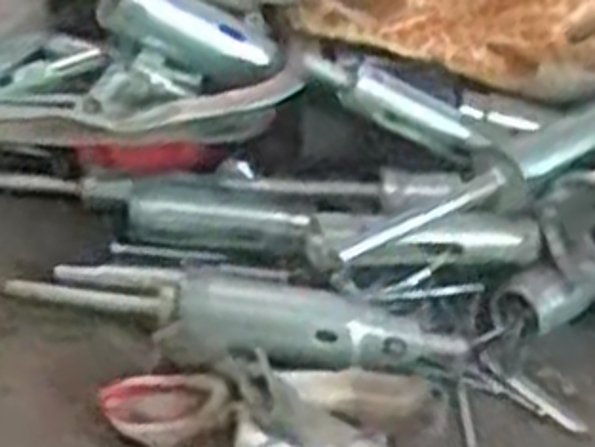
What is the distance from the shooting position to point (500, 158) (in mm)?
490

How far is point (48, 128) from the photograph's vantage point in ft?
1.655

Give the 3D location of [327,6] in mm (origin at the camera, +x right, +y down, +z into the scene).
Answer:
(12, -83, 522)

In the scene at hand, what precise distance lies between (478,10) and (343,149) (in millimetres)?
86

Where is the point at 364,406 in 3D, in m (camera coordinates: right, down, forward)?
(0.020, 0.054, 0.412)

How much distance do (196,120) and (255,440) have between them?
15.2 centimetres

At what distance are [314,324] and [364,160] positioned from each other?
8.6 centimetres

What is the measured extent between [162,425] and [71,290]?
0.082 meters

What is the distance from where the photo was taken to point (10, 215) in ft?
1.782

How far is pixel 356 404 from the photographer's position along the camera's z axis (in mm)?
414

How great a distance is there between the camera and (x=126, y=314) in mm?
467

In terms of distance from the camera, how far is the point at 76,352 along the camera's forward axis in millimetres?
452

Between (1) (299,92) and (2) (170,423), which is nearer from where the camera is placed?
(2) (170,423)

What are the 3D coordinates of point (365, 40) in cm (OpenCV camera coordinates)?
(2.7, -7.2, 53.9)

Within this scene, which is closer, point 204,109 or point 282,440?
point 282,440

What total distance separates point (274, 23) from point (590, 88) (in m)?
0.124

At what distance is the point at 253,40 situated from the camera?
0.520 meters

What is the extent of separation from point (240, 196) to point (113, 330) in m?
0.075

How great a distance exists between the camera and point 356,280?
0.470 m

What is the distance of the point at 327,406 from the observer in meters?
0.422
